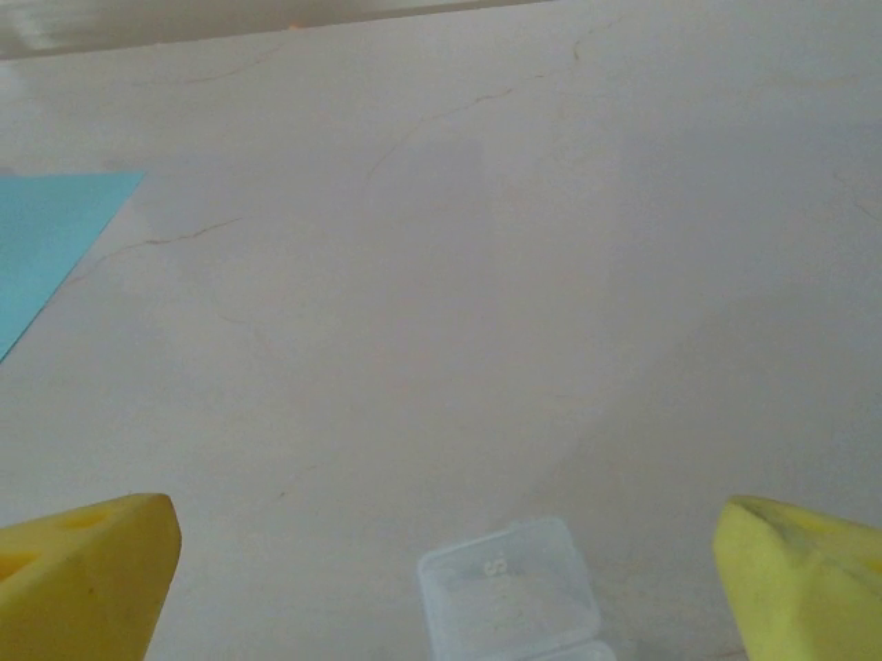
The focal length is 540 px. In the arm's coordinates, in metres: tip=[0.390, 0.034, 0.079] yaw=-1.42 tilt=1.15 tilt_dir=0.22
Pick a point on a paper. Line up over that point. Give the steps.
Paper: pixel (53, 216)
Where the gripper would land: (481, 608)
Gap right in the picture ≈ -0.229 m
Gap up in the picture ≈ 0.201 m
Picture right, in the arm's axes = (cos(yaw), sin(yaw)) = (cos(-1.42), sin(-1.42)) = (0.150, -0.989)
Picture up, in the arm's axes = (-sin(yaw), cos(yaw)) = (0.989, 0.150)
Move = gap right × picture right + gap up × picture up = -0.229 × (0.150, -0.989) + 0.201 × (0.989, 0.150) = (0.164, 0.257) m
Goal = tip + move = (0.390, 0.034) + (0.164, 0.257) = (0.554, 0.291) m
Length of the move = √(0.164² + 0.257²) = 0.305 m
Lined up to begin with (within 0.02 m)? 0.305 ≥ 0.02, so no
